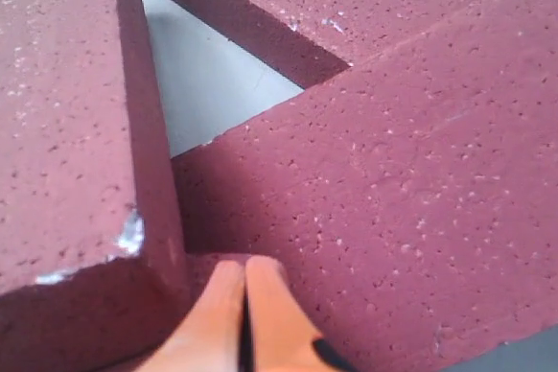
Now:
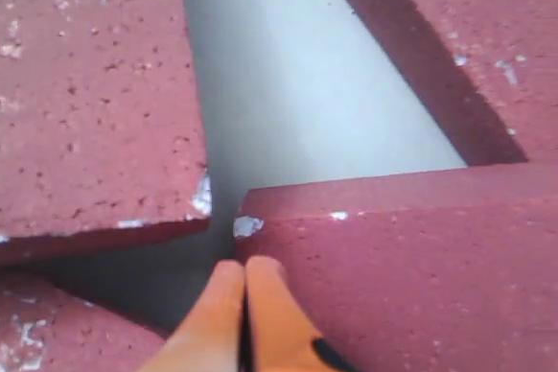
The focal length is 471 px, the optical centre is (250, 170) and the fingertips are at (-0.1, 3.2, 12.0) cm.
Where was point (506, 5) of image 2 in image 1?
out of view
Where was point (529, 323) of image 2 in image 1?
[380, 173]
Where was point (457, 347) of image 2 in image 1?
[334, 216]
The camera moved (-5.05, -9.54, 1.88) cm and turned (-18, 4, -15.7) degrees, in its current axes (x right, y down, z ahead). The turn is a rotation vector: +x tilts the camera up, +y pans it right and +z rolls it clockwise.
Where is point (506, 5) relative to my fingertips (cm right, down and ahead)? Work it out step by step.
In image 1: out of view, so can't triangulate
Depth ~ 19.8 cm
Right of the camera ~ 10.6 cm
Down from the camera ~ -6.8 cm
Offset = (right, down, depth) - fingertips = (10.6, -6.8, 19.8) - (-0.1, 3.2, 12.0) = (10.7, -10.0, 7.8) cm
Between the fingers? no
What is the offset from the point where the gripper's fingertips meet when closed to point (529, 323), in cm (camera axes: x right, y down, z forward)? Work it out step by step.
In image 1: (380, 173)
Lens distortion: small
Without the rotation = (380, 173) rotated by (18, -4, 15.7) degrees = (364, 56)
Disparity in y = 56 - 323 = -267 px
Pixels from centre = 56 - 170 = -114 px
Depth = (focal length * move down - pixels from centre * move ahead) / disparity = (471 * (-9.54) - (-114) * 1.88) / (-267) = (-4493.34 - (-214.32)) / (-267) = -4279.02 / (-267) = 16.0 cm
Right of the camera = (x - centre x) * depth / focal length = (529 - 250) * 16.0 / 471 = 9.5 cm
Down from the camera = (y - centre y) * depth / focal length = (323 - 170) * 16.0 / 471 = 5.2 cm
Offset = (right, down, depth) - fingertips = (9.5, 5.2, 16.0) - (-0.1, 3.2, 12.0) = (9.6, 2.0, 4.0) cm
Between the fingers? no
